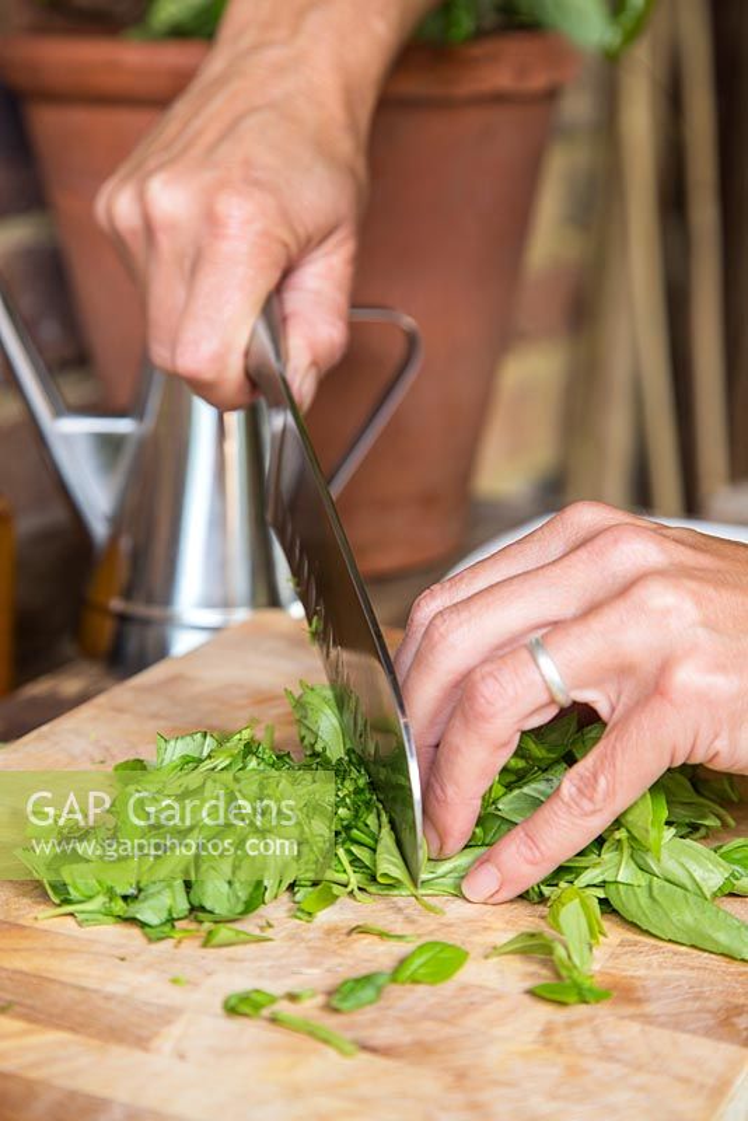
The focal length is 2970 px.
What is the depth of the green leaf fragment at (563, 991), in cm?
84.2
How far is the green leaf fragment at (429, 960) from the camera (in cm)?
85.5
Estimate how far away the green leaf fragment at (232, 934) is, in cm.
86.6
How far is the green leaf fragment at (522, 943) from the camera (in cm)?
86.8
